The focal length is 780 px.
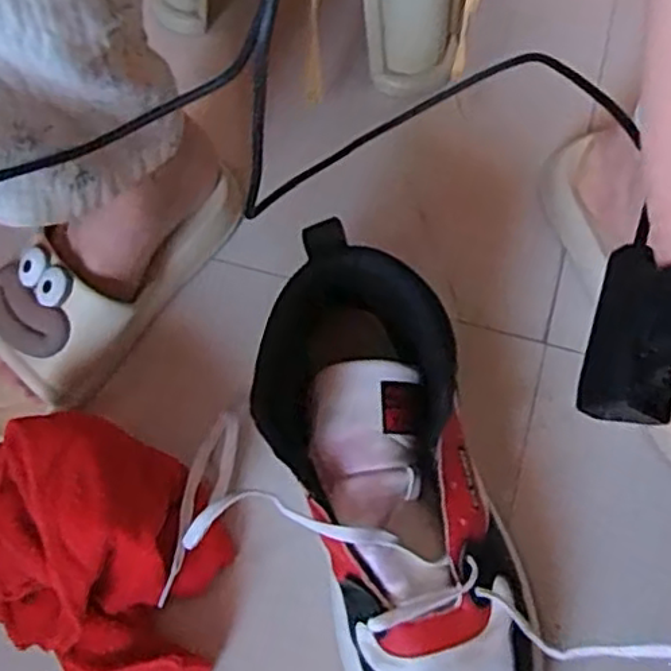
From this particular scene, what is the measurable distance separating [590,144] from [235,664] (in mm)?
427

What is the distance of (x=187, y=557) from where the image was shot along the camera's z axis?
46.2 centimetres

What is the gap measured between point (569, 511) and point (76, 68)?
39.5cm

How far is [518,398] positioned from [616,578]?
0.420 feet

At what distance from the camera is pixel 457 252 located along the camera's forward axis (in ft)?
1.90

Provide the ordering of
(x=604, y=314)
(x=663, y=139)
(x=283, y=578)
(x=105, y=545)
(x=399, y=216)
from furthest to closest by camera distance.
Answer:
(x=399, y=216)
(x=283, y=578)
(x=105, y=545)
(x=604, y=314)
(x=663, y=139)

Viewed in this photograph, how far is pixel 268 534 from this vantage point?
499mm

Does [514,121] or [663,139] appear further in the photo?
[514,121]

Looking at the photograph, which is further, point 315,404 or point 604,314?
point 315,404

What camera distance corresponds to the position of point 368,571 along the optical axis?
406mm

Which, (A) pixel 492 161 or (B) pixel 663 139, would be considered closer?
(B) pixel 663 139

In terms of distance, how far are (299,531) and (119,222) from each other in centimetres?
22.7

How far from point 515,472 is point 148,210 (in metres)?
0.29

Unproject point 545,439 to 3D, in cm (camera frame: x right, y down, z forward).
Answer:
(13.9, 7.0, 52.6)

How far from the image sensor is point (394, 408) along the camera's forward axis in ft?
1.41

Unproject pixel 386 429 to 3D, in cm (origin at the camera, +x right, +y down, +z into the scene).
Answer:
(2.7, 5.1, 42.8)

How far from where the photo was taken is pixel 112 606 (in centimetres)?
44.3

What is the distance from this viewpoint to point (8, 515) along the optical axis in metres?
0.43

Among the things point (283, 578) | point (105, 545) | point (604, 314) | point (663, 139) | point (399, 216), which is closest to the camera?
point (663, 139)

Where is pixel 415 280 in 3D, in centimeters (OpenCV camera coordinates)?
(4.2, -2.9, 41.8)

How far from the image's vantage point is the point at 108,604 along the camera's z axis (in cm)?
44.0

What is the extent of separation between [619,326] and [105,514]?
0.28m

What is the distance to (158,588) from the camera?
1.476ft
